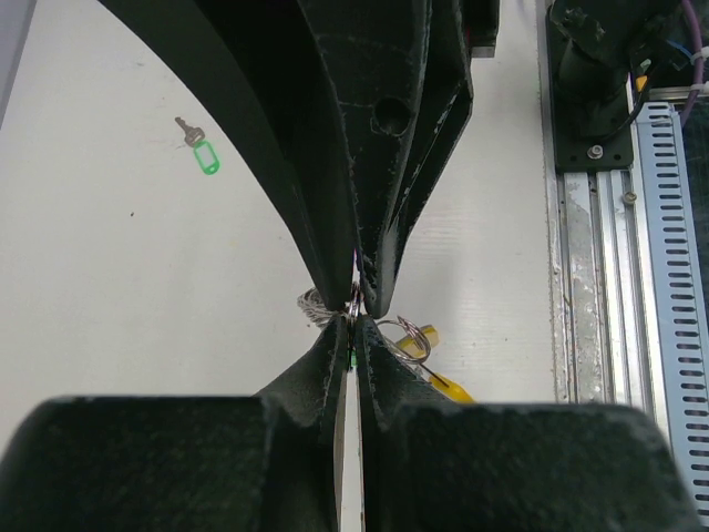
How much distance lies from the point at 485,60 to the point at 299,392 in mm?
495

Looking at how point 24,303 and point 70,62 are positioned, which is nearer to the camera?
point 24,303

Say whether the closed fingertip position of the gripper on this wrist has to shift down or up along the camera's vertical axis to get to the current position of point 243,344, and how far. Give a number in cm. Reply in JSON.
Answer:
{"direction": "down", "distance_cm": 5.8}

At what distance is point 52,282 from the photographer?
51.5 centimetres

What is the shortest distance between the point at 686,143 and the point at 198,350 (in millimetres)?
530

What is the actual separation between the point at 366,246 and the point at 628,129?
0.418 meters

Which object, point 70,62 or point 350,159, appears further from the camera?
point 70,62

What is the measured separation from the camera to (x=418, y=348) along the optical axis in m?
0.413

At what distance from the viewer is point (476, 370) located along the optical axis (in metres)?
0.400

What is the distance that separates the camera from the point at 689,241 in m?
0.393

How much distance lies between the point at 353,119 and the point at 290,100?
0.060 feet

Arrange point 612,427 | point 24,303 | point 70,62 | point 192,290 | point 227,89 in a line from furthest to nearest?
point 70,62 > point 24,303 > point 192,290 > point 227,89 > point 612,427

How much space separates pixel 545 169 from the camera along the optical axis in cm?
43.5

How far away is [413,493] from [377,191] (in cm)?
8.3

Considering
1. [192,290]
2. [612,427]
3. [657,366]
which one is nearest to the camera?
[612,427]

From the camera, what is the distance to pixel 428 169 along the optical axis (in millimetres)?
146

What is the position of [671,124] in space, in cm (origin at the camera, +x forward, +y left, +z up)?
(42.2, -31.2, 14.3)

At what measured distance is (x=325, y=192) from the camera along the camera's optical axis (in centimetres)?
12.3

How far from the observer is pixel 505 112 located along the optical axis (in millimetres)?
456

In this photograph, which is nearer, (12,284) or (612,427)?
(612,427)

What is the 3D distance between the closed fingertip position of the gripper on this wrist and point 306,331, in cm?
29.8

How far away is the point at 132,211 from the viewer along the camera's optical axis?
517 millimetres

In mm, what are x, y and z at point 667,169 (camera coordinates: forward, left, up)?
(412, -300, 97)

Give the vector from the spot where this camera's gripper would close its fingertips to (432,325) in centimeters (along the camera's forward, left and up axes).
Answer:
(26.8, -7.4, -3.5)

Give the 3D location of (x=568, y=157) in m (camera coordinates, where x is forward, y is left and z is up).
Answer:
(0.426, -0.211, 0.111)

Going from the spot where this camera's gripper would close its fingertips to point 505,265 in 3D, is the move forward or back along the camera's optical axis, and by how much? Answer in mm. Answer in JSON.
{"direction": "forward", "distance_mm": 269}

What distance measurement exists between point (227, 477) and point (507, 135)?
0.477 meters
